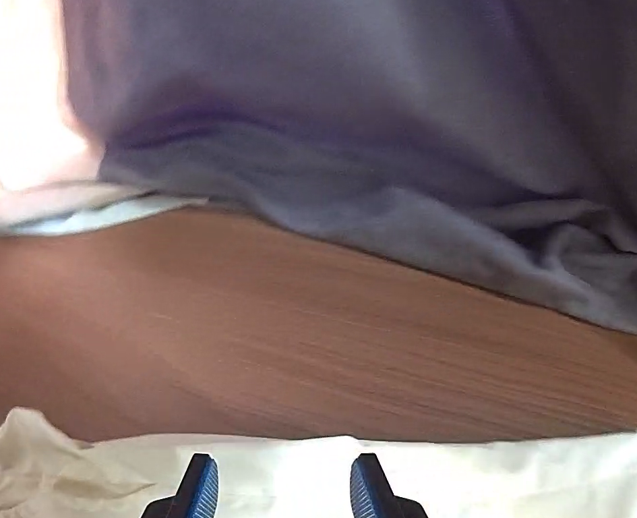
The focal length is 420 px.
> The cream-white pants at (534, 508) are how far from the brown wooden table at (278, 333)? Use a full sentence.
The real-world distance between the brown wooden table at (278, 333) and the cream-white pants at (534, 508) is approximately 167 mm.
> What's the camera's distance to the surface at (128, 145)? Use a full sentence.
The camera's distance to the surface at (128, 145) comes out to 314 mm.
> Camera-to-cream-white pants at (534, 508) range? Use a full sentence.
The range from the camera to the cream-white pants at (534, 508) is 145 mm.
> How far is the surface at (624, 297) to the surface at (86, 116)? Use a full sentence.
The segment joining the surface at (624, 297) and the surface at (86, 116) has a length of 436 mm.
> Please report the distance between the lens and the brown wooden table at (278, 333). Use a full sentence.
The range from the camera to the brown wooden table at (278, 333) is 232 mm.
